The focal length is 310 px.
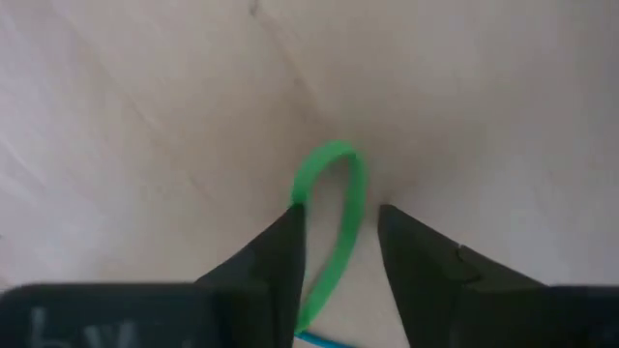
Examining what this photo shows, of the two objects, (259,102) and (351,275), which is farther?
(351,275)

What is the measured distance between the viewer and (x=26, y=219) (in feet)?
0.309

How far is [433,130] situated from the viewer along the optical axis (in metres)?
0.081

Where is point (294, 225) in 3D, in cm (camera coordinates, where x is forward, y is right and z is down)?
(8.7, -0.4, 1.5)

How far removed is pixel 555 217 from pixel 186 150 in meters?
0.108

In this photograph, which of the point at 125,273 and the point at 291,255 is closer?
the point at 291,255

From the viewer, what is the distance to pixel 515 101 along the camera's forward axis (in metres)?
0.078

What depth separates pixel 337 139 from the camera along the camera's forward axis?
8.5cm

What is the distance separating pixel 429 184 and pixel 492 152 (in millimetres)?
18

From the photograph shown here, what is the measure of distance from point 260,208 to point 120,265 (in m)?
0.050

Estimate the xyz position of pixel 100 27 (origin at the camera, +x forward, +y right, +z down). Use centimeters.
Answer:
(7.5, -5.0, -3.5)

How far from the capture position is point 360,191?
91 millimetres

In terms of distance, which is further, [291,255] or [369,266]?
[369,266]

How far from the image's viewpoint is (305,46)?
74 millimetres

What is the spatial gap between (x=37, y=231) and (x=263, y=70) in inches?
3.40

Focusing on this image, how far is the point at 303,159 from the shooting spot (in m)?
0.086

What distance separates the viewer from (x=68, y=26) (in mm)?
75
